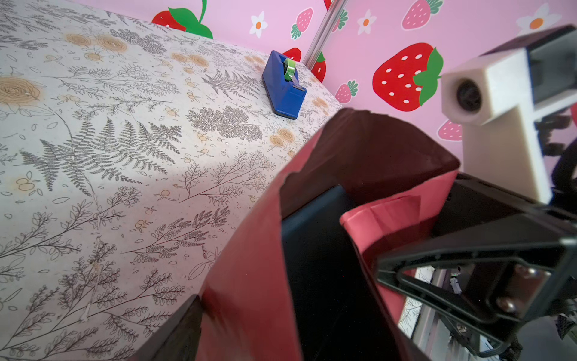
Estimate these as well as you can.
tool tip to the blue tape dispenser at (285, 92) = 0.41 meters
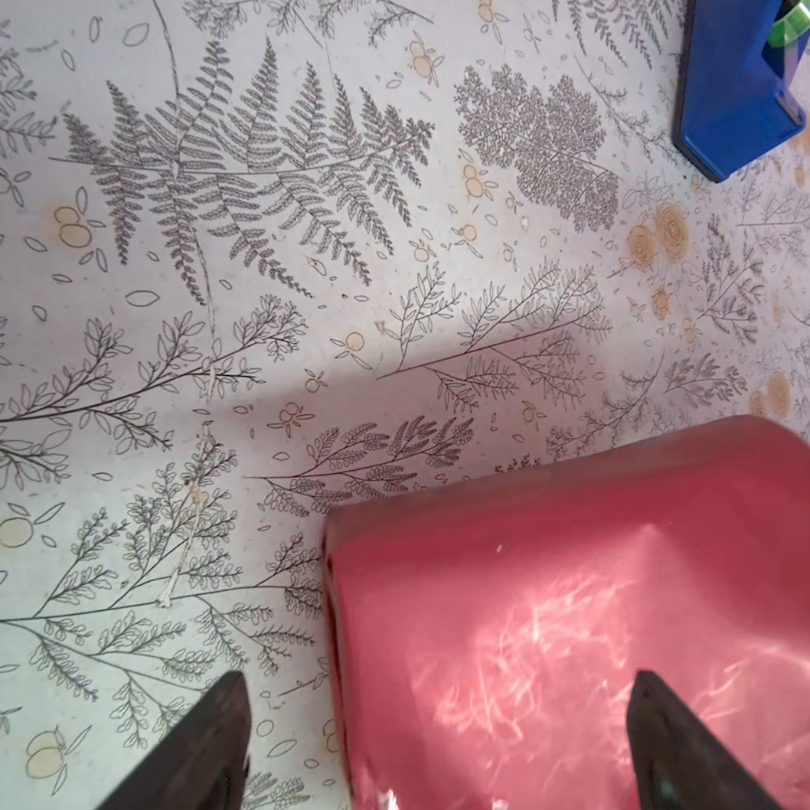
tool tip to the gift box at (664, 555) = 0.11 meters
